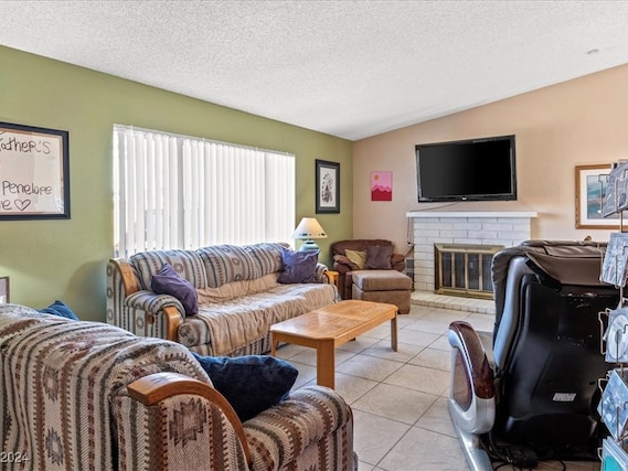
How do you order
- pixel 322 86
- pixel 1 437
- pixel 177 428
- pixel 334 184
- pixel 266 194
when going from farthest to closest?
pixel 334 184
pixel 266 194
pixel 322 86
pixel 1 437
pixel 177 428

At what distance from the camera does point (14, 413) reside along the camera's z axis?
120 cm

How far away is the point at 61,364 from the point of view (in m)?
1.03

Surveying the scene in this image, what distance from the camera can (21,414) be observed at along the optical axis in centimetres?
117

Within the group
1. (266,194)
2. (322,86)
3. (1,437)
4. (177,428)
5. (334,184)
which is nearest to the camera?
(177,428)

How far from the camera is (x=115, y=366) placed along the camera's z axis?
0.96 meters

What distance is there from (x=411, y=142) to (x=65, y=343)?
5.76 metres

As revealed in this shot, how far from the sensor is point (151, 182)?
384 centimetres

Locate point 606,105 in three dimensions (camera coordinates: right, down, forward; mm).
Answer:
(3480, -1549, 4926)

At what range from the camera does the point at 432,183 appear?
226 inches

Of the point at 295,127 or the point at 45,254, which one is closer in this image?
the point at 45,254

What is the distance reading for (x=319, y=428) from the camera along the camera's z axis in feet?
4.43

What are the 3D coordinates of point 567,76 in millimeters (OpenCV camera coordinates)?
(3051, -1910, 4983)

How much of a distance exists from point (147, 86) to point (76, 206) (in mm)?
1250

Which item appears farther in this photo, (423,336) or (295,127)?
(295,127)

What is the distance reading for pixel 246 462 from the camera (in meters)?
1.04

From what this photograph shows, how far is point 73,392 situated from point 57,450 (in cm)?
20

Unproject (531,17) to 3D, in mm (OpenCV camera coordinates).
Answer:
(1756, -1764, 3351)

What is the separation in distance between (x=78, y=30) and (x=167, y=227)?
1776 millimetres

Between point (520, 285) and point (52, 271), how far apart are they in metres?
3.14

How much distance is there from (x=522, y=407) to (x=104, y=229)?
3.23 meters

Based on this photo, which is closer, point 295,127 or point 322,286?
point 322,286

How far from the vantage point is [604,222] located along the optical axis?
4.91 meters
